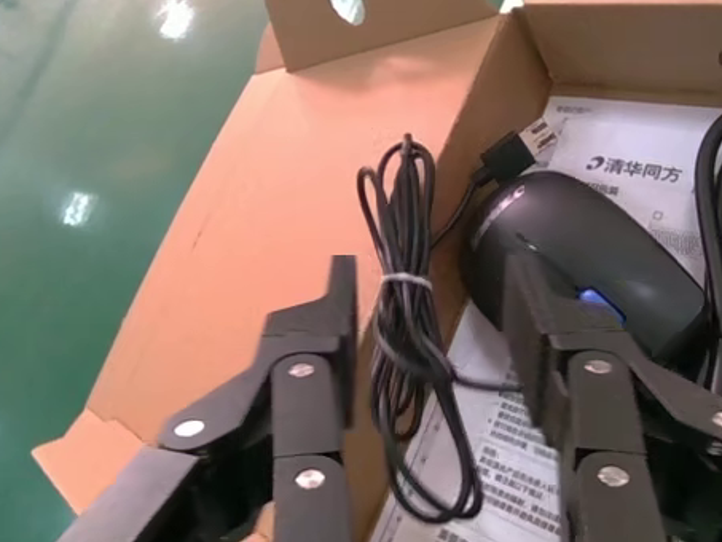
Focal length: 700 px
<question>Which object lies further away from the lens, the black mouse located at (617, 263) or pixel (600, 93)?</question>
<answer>pixel (600, 93)</answer>
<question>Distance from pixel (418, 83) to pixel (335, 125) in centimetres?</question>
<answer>5.4</answer>
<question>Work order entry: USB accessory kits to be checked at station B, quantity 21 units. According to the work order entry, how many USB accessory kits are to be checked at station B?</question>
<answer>The work order lists 21 units to be checked.</answer>
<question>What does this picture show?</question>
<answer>A two-fingered robotic gripper is positioned around a bundled black cable beside a computer mouse in an open box with printed papers.</answer>
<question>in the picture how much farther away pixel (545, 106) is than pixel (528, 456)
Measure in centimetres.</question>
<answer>6.5</answer>
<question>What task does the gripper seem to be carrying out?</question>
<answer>Packing or unpacking a mouse</answer>
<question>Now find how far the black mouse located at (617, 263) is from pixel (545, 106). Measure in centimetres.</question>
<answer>12.2</answer>
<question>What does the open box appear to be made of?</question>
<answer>Brown cardboard</answer>
